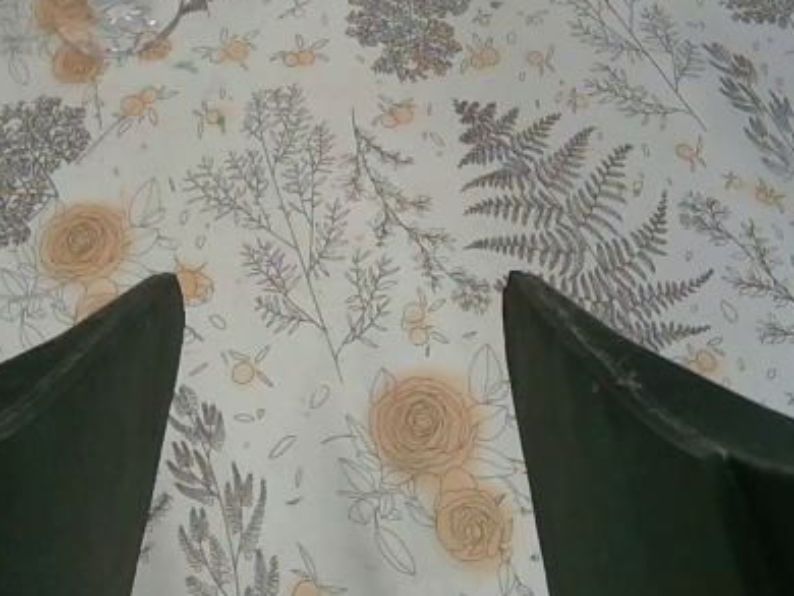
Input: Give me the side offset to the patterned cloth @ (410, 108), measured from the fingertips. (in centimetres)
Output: Best guess: 3.1 centimetres to the right.
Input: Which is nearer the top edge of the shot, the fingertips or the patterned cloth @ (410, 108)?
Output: The patterned cloth @ (410, 108) is nearer the top of the shot than the fingertips.
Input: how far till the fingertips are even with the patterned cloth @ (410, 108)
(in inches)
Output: 8.2 inches from the fingertips.
